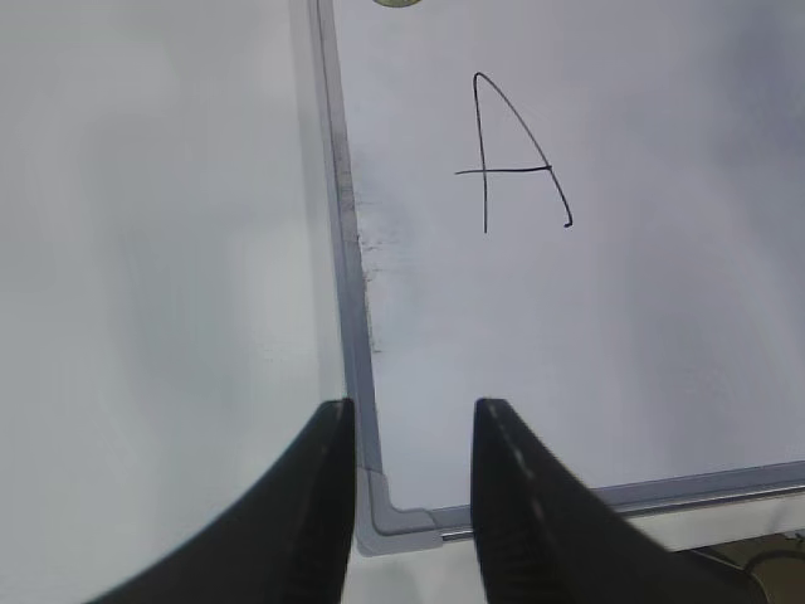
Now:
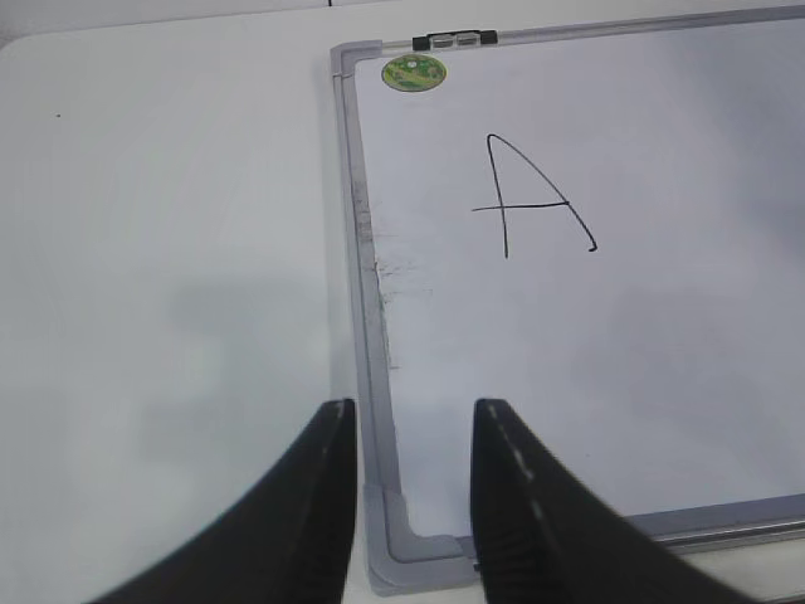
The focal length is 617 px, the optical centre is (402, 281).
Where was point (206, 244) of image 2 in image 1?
[186, 206]
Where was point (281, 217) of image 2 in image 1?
[259, 173]
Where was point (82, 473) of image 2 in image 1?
[100, 450]
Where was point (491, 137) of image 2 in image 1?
[478, 77]
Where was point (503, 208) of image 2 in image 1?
[486, 172]
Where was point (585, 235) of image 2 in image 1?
[563, 208]
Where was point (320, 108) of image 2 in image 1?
[293, 27]
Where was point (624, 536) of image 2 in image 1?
on the gripper
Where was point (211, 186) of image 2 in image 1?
[183, 132]
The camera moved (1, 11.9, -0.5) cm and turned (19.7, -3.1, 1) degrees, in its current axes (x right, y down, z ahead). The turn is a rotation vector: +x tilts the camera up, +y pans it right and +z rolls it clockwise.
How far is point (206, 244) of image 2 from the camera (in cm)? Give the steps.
Same point in image 1: (186, 206)
Lens distortion: small
Corrected for the turn = (186, 206) rotated by (-19.7, 3.1, -1) degrees = (220, 424)
Disparity in y = 424 - 244 = 180 px
Pixels from centre = 424 - 281 = 143 px
Depth = (focal length * move down - pixels from centre * move ahead) / disparity = (617 * 11.9 - 143 * (-0.5)) / 180 = (7342.3 - (-71.5)) / 180 = 7413.8 / 180 = 41.2 cm
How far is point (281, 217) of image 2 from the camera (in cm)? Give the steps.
Same point in image 1: (259, 173)
Lens distortion: small
Corrected for the turn = (259, 173) rotated by (-19.7, 3.1, -1) degrees = (294, 390)
Disparity in y = 390 - 217 = 173 px
Pixels from centre = 390 - 281 = 109 px
Depth = (focal length * move down - pixels from centre * move ahead) / disparity = (617 * 11.9 - 109 * (-0.5)) / 173 = (7342.3 - (-54.5)) / 173 = 7396.8 / 173 = 42.8 cm
